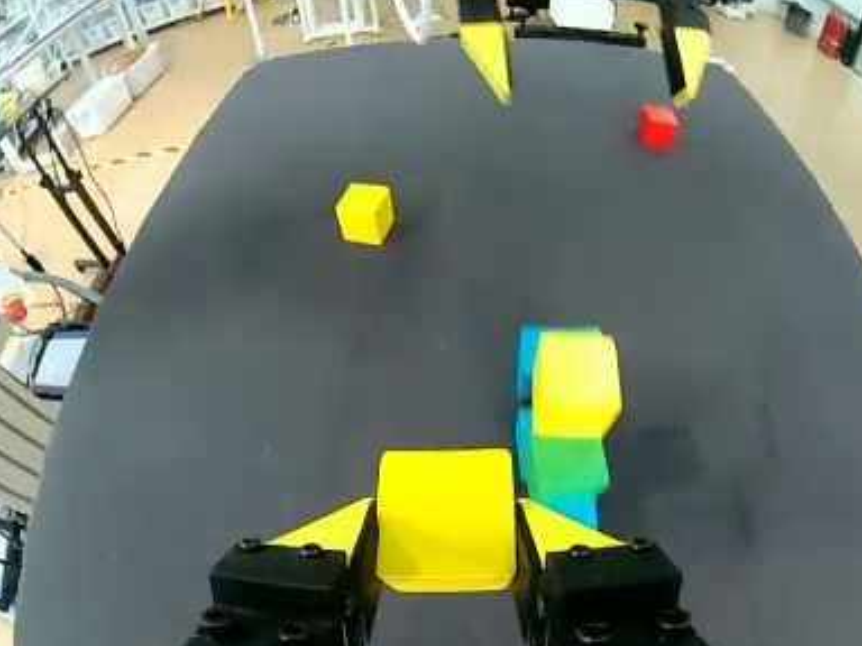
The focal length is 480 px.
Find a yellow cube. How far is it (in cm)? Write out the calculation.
Pixel: (367, 205)
Opposite edges: (362, 242), (367, 184)
Size in the image = sqrt((367 - 362)^2 + (242 - 184)^2) = 58 px
True size: about 4.2 cm
Distance from the camera = focal length * true size / size in the image = 480 * 4.2 / 58 = 34.8 cm
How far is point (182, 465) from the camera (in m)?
0.243
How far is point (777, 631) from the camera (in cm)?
17.8
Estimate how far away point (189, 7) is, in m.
2.980
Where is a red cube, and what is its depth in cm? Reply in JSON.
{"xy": [656, 120], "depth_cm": 38.0}
